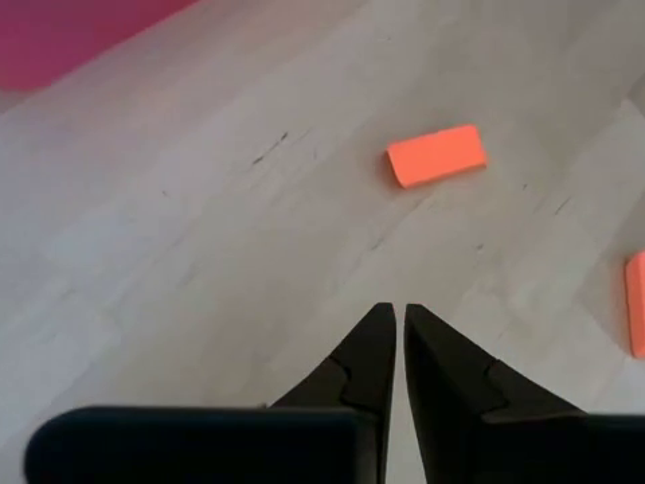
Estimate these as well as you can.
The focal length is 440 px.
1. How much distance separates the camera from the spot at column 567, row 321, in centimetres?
~21.9 centimeters
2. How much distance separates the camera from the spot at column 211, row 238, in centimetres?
~18.5 centimeters
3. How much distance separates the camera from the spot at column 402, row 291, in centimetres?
~20.0 centimeters
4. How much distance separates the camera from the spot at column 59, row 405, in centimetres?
~16.2 centimeters
